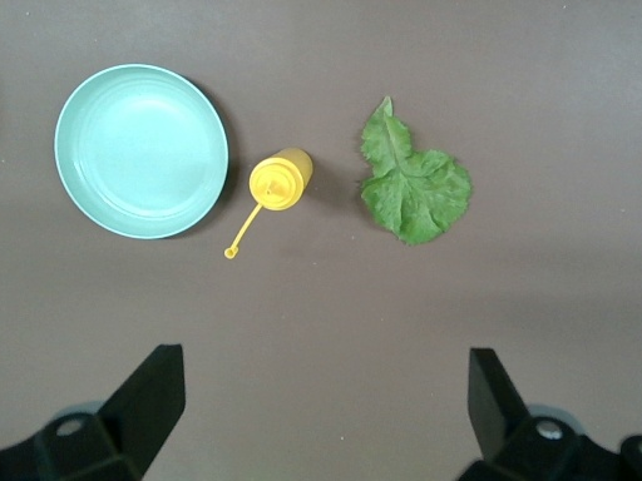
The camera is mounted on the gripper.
### Moving the leaf only sideways to close the gap with the yellow squeeze bottle @ column 280, row 177, does it go right or left?
Left

### A vertical line sweeps across the photo from left to right. Which does it reach last, the yellow squeeze bottle @ column 280, row 177 or the leaf?
The leaf

